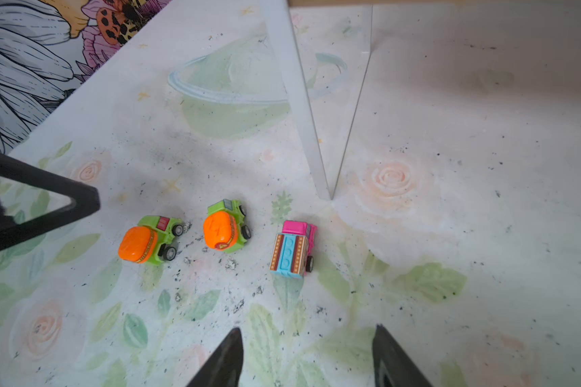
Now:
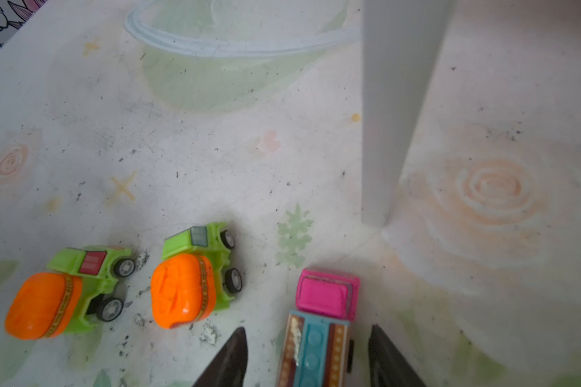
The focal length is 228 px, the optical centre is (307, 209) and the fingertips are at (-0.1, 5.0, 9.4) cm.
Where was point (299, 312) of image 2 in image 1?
[282, 233]
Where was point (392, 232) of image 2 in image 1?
[336, 203]
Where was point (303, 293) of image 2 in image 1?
[284, 226]
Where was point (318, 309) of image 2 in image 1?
[291, 231]
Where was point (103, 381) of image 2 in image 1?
[165, 296]
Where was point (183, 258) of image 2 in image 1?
[221, 212]
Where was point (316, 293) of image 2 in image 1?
[290, 225]
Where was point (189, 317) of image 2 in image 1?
[224, 241]
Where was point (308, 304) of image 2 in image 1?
[286, 229]
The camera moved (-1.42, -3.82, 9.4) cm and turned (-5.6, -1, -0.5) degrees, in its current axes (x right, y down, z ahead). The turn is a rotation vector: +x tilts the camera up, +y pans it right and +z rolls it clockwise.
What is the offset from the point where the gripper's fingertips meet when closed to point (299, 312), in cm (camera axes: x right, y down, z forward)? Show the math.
In image 1: (282, 233)
Lens distortion: small
Without the rotation = (282, 233) rotated by (5.6, 1, 0.5) degrees = (286, 210)
Parallax in y = 210 − 312 = -102 px
Pixels from centre = 210 − 209 = 1 px
Depth = (focal length × move down − pixels from centre × move ahead) / parallax = (228 × (-3.82) − 1 × 9.4) / (-102) = (-870.96 − 9.4) / (-102) = -880.36 / (-102) = 8.6 cm
Right of the camera ≈ -0.3 cm
Down from the camera ≈ 3.6 cm
From the fingertips = (right, down, depth) − fingertips = (-0.3, 3.6, 8.6) − (-0.1, 5.0, 9.4) = (-0.2, -1.4, -0.8) cm
Is that point where the fingertips would close? maybe
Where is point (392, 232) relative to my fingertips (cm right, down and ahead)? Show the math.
In image 1: (336, 203)
Lens distortion: small
Without the rotation = (336, 203) rotated by (5.6, 1, 0.5) degrees = (340, 181)
Parallax in x = 340 − 392 = -52 px
Pixels from centre = 340 − 307 = 33 px
Depth = (focal length × move right − pixels from centre × move ahead) / parallax = (228 × (-1.42) − 33 × 9.4) / (-52) = (-323.76 − 310.2) / (-52) = -633.96 / (-52) = 12.2 cm
Right of the camera = (x − centre x) × depth / focal length = (392 − 307) × 12.2 / 228 = 4.5 cm
Down from the camera = (y − centre y) × depth / focal length = (232 − 209) × 12.2 / 228 = 1.2 cm
From the fingertips = (right, down, depth) − fingertips = (4.5, 1.2, 12.2) − (-0.1, 5.0, 9.4) = (4.6, -3.8, 2.8) cm
Is that point where the fingertips would close? no
